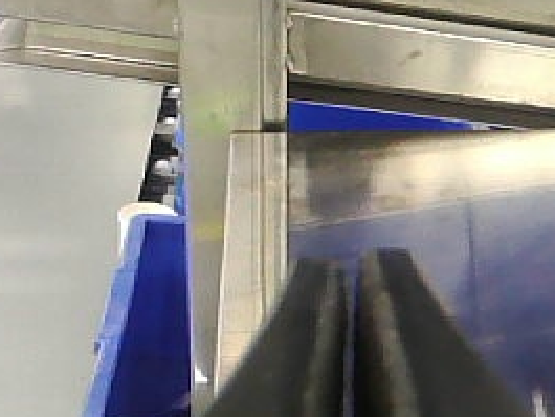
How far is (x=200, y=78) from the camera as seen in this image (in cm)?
62.0

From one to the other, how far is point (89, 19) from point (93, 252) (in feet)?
4.741

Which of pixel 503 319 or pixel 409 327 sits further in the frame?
pixel 503 319

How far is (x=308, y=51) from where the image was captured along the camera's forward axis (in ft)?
2.063

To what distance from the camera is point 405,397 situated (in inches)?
3.51

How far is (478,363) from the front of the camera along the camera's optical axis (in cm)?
9.3

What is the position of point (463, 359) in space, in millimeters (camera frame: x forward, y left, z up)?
(95, -17, -14)

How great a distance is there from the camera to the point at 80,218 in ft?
7.161

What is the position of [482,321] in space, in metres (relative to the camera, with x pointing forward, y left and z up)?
(0.438, -0.086, -0.047)

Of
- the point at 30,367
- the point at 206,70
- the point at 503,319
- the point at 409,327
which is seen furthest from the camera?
the point at 30,367

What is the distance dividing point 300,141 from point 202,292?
0.400ft

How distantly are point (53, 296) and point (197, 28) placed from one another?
1400mm

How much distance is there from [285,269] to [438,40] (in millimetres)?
217

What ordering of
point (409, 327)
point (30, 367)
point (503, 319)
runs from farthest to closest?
1. point (30, 367)
2. point (503, 319)
3. point (409, 327)

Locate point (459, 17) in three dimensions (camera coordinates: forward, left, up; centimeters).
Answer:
(66.7, -12.0, 12.5)

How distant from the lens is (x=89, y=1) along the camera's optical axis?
0.653 m

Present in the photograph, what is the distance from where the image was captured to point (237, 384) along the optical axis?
9.2 cm

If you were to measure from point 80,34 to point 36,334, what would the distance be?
1.226 meters

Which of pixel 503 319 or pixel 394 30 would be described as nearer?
pixel 503 319

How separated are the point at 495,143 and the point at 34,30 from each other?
1.023 feet

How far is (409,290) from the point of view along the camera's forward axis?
0.357ft

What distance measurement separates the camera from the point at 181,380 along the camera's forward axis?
1.117m

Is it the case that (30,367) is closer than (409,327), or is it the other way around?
(409,327)
